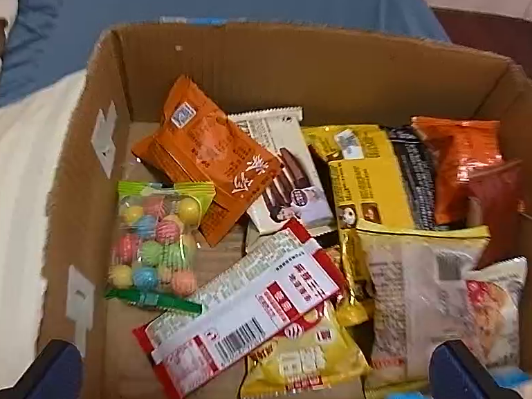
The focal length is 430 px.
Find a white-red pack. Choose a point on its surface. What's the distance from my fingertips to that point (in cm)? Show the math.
Where the fingertips would meet: pixel (253, 325), depth: about 13.1 cm
White-red pack: pixel (287, 274), depth: about 25.6 cm
Ahead = object depth - fingertip depth = 25.6 - 13.1 = 12.5 cm
Right of the fingertips: about 2.1 cm
Down from the fingertips: about 0.2 cm
Distance = sqrt(ahead^2 + right^2 + down^2) = sqrt(12.5^2 + 2.1^2 + 0.2^2) = 12.7 cm
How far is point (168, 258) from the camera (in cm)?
26.8
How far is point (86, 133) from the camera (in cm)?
23.6
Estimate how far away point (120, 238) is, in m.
0.275
